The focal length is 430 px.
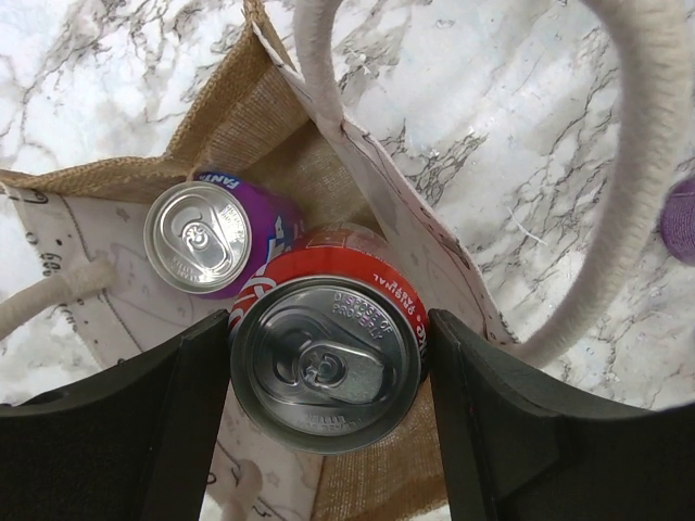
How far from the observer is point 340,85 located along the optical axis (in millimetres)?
303

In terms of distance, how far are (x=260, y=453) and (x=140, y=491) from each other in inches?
5.95

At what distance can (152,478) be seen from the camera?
8.5 cm

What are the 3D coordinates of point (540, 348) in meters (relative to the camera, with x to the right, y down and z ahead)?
(0.057, 0.025, 0.129)

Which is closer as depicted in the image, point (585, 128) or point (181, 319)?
point (181, 319)

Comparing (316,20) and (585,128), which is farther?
(585,128)

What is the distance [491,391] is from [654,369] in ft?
0.990

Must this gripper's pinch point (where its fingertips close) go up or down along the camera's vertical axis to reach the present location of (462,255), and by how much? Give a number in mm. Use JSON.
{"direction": "up", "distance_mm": 22}

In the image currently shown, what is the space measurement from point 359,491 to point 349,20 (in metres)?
0.301

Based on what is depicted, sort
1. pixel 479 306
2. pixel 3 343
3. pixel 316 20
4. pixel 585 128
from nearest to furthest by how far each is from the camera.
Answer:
pixel 316 20
pixel 479 306
pixel 585 128
pixel 3 343

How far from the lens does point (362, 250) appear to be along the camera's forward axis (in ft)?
0.433

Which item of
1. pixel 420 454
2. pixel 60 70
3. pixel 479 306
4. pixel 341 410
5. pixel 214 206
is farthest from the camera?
pixel 60 70

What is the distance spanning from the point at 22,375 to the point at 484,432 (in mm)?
401

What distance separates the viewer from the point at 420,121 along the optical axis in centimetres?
30.0

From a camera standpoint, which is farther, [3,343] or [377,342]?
[3,343]

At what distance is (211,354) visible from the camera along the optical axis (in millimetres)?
121

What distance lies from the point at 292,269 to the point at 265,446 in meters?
0.148

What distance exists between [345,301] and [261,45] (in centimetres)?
10.9

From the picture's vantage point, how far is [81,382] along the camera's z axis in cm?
8.7

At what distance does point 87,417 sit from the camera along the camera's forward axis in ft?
0.215

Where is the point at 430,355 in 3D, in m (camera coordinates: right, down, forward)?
(0.024, 0.028, 0.132)

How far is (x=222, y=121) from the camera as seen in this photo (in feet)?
0.602

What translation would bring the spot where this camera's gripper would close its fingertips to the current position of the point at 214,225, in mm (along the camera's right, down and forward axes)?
(-58, -38, 54)

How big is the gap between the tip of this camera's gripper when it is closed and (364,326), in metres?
0.034

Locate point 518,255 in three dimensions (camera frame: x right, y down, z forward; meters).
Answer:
(0.120, -0.008, 0.304)

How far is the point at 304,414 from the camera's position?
122mm

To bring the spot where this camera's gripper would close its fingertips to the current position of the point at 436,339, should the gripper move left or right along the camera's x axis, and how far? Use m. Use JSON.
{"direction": "right", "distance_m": 0.032}
